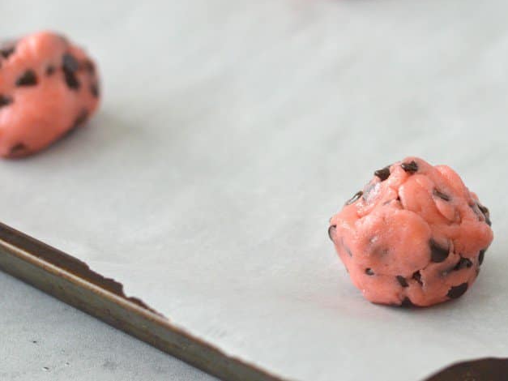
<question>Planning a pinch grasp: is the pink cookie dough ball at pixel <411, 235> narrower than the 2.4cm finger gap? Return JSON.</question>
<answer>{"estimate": false}</answer>
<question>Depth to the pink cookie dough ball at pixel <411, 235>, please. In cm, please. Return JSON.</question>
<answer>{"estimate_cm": 44.2}</answer>
